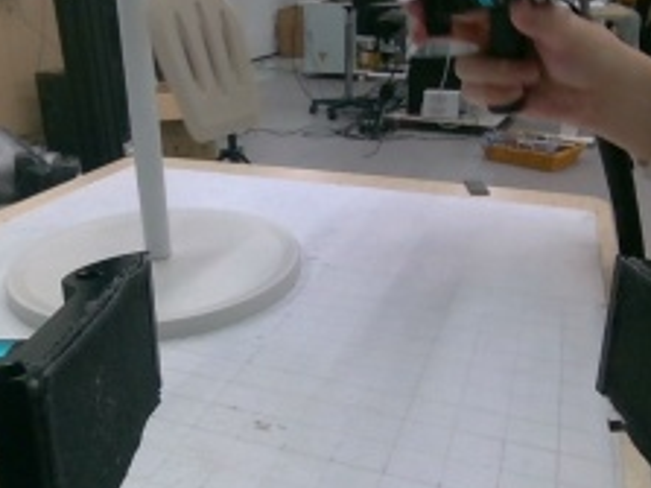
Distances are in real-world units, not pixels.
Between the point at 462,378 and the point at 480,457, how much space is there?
6.2 cm

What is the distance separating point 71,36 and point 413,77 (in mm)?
2418

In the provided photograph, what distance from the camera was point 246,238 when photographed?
49.8 centimetres

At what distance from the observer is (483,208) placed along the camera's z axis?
1.943 ft

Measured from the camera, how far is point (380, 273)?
1.520ft

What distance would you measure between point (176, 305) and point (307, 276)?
0.10m

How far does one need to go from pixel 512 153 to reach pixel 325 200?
8.541ft

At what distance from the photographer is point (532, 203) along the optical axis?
0.61 metres

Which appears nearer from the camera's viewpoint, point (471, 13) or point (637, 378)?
point (637, 378)

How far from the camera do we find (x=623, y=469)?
277mm

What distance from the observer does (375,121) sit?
351.5 cm

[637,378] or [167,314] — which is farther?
[167,314]

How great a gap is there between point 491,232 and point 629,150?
13.4 centimetres

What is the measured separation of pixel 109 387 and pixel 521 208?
1.819 feet

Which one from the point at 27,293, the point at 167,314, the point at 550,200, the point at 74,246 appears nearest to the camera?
the point at 167,314

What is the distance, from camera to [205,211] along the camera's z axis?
55.5 cm

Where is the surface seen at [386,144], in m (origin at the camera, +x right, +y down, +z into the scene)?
(0.317, -0.514, 3.318)

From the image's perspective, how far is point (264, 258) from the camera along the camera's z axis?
0.46 meters

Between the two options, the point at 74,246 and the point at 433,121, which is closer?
the point at 74,246

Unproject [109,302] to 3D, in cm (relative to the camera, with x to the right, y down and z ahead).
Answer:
(-2.9, 0.8, 8.4)

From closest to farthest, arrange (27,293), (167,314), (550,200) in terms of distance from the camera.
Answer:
1. (167,314)
2. (27,293)
3. (550,200)

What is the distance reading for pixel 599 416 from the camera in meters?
0.31

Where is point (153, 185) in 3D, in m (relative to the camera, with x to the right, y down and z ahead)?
(-0.119, -0.040, 0.439)
